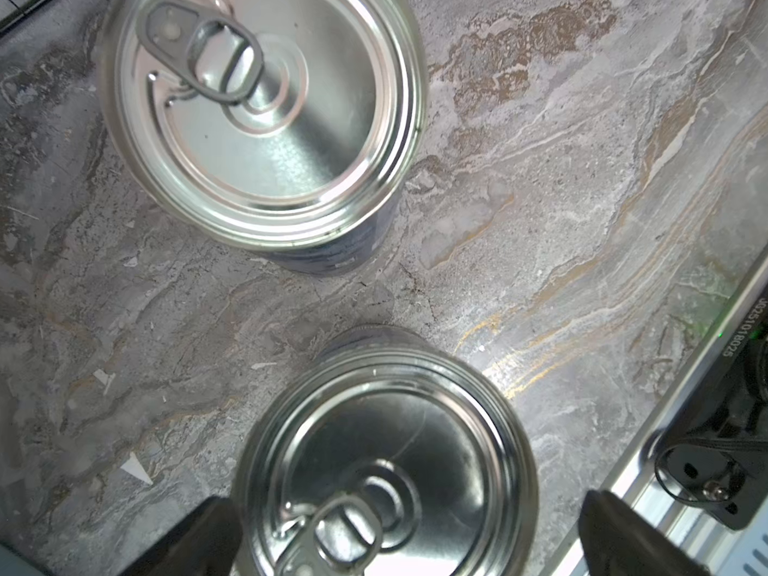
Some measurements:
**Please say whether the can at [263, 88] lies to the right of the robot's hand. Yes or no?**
No.

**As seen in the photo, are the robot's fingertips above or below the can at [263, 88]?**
Below.

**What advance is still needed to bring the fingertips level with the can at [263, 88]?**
50 mm.

